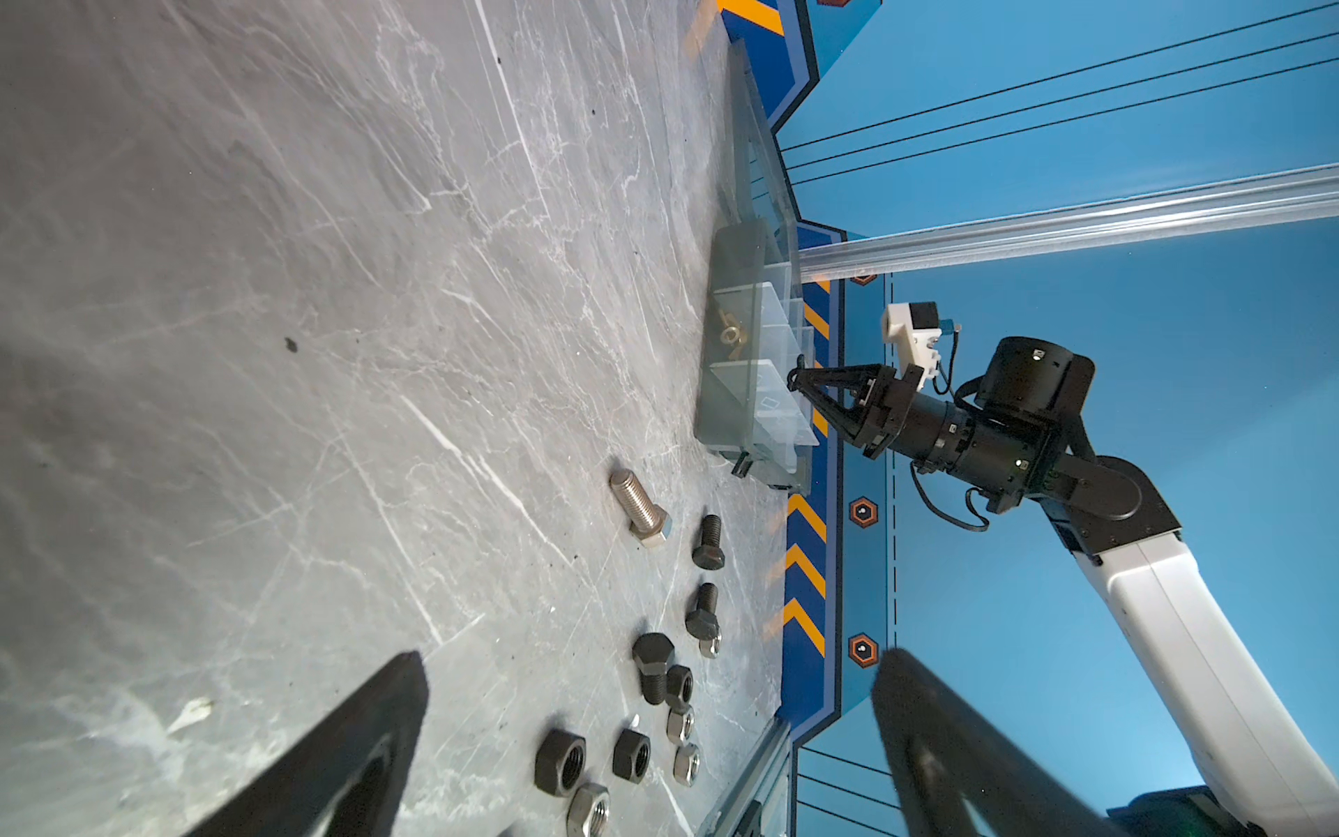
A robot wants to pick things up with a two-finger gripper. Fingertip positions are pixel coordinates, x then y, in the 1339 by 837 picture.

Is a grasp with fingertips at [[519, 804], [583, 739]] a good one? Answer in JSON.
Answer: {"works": true}

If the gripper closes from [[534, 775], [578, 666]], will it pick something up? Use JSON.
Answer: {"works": false, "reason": "slips"}

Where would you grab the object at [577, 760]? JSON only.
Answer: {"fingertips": [[532, 822], [573, 704]]}

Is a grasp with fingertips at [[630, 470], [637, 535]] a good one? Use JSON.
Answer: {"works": false, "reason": "too_narrow"}

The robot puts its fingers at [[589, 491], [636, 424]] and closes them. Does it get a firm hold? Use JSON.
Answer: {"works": false, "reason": "misses"}

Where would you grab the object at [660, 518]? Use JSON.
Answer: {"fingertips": [[619, 529], [646, 481]]}

